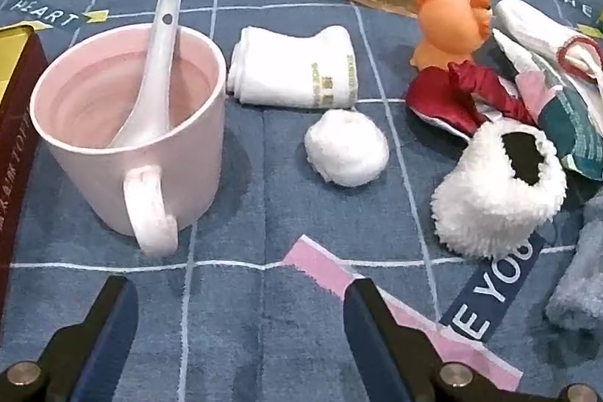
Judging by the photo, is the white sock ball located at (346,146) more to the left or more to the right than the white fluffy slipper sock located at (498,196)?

left

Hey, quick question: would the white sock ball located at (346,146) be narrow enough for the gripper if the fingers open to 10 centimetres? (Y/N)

Y

